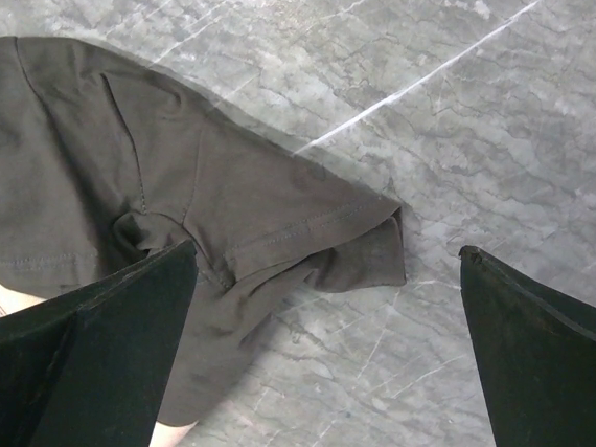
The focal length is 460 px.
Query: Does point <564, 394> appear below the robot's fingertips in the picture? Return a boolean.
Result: true
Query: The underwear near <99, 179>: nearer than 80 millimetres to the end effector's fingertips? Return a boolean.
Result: false
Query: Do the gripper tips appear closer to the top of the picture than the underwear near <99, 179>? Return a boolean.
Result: false
